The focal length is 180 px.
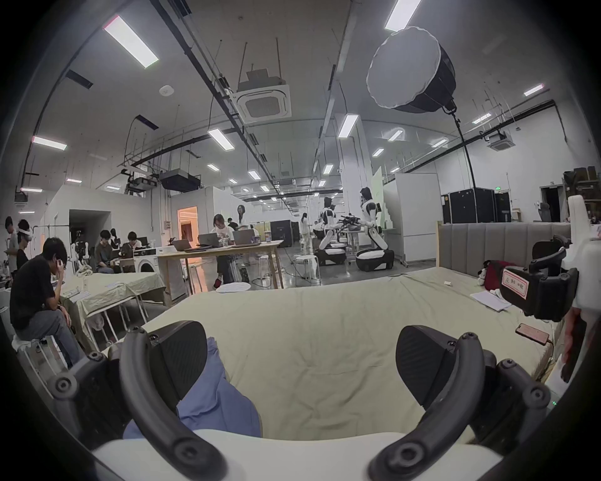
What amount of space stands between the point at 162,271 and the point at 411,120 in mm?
8990

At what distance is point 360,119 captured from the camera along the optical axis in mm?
5534

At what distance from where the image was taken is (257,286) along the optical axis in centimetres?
287.6

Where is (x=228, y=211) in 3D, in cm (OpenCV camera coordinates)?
(-322.3, -131.6, 739.6)

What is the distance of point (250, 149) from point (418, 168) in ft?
25.363

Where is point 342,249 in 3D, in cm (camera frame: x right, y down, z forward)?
(97.9, 19.3, 415.3)

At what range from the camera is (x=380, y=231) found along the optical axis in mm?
3135

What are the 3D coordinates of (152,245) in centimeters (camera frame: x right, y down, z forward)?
(-215.6, 7.3, 201.6)

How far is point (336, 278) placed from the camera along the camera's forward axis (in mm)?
2939

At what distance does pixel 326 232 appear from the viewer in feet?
13.000

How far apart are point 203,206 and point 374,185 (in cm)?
621.5

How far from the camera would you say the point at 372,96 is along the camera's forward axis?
1.123 metres

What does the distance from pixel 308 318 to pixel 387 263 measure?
103.76 inches

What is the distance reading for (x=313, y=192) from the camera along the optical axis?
7.977 metres

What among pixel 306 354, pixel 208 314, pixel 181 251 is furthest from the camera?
pixel 181 251

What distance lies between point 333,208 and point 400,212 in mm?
1627

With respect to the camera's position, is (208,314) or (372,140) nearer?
(208,314)

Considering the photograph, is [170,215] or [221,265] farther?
[170,215]

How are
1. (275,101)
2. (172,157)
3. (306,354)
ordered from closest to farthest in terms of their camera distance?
(306,354) → (275,101) → (172,157)

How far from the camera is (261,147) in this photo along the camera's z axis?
23.202ft

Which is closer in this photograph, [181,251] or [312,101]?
[181,251]

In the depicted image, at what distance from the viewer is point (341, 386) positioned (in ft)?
1.147

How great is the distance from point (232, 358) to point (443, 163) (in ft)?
28.856
